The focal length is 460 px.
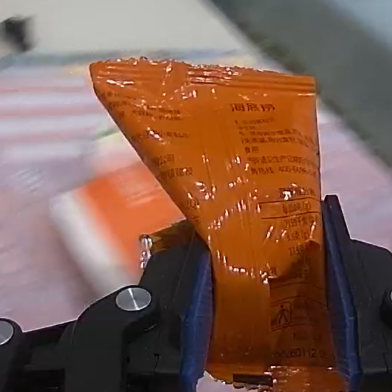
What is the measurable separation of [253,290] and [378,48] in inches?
31.99

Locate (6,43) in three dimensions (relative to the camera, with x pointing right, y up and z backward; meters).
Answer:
(-0.236, 0.171, -0.496)

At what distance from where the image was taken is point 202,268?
0.318 feet

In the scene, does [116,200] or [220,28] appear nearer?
[116,200]

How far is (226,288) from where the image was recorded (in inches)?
4.07

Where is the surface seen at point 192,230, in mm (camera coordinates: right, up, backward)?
(-1, -8, -107)

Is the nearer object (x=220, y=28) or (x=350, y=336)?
(x=350, y=336)

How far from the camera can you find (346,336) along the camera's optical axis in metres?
0.077

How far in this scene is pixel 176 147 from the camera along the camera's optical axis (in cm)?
10.6

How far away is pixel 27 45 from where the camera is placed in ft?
1.629

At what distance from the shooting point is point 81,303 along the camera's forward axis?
11.31 inches

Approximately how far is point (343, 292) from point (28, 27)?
56.1 cm

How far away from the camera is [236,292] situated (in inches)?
4.09

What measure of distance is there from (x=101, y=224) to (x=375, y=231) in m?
0.242

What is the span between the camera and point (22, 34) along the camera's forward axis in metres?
0.507

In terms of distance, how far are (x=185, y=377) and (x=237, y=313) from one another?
0.110 feet

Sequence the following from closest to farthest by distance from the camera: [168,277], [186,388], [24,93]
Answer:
[186,388], [168,277], [24,93]
